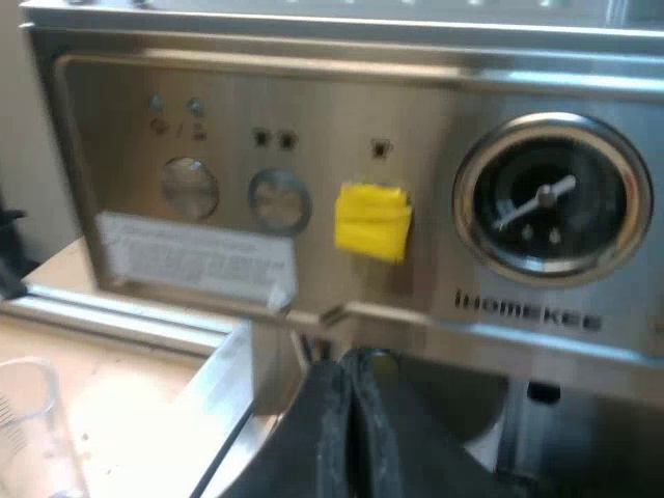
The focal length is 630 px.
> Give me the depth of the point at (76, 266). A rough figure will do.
About 68cm
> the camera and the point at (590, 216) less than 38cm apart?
Yes
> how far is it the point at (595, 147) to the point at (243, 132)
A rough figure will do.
About 9cm
